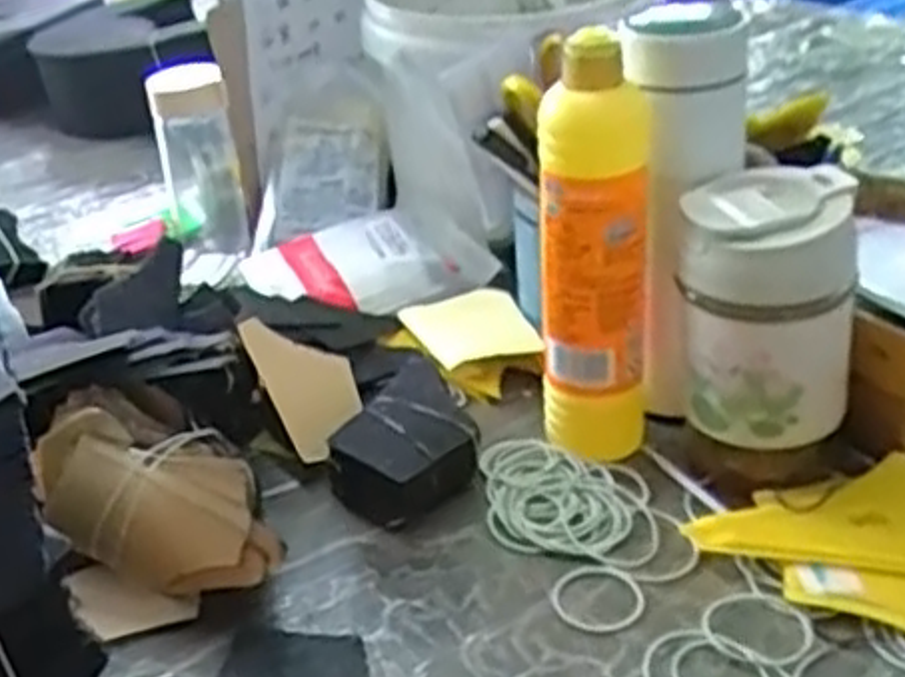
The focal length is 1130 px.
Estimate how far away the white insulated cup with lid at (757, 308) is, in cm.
56.7
